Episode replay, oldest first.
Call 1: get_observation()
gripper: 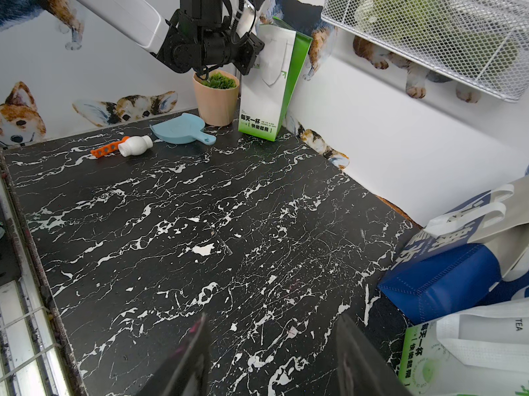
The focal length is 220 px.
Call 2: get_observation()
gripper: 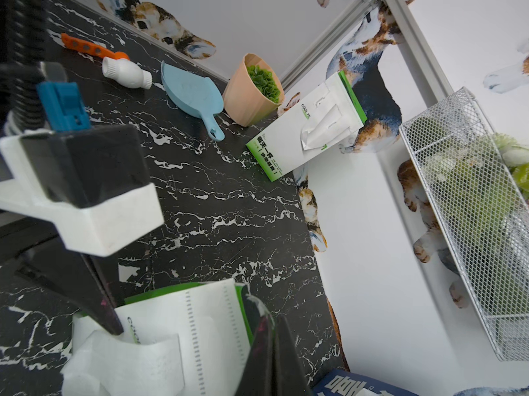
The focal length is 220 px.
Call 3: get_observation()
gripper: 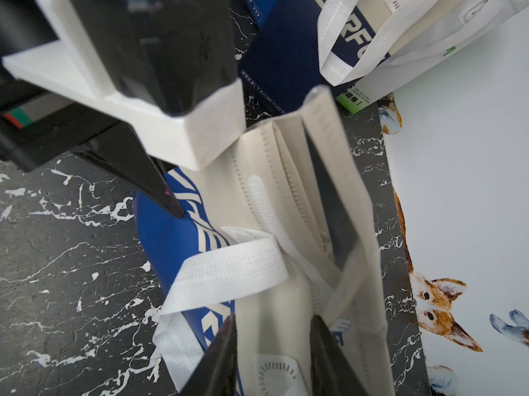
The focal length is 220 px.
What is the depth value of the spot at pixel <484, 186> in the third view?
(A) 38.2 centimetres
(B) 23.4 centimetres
(A) 38.2 centimetres
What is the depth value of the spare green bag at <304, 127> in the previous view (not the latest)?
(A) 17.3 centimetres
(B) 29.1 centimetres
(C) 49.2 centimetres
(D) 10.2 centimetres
(C) 49.2 centimetres
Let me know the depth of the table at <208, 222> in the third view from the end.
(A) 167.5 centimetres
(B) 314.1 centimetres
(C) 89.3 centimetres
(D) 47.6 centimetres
(D) 47.6 centimetres
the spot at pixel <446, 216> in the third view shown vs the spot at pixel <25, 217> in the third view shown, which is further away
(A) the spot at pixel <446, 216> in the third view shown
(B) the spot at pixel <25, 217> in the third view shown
(A) the spot at pixel <446, 216> in the third view shown
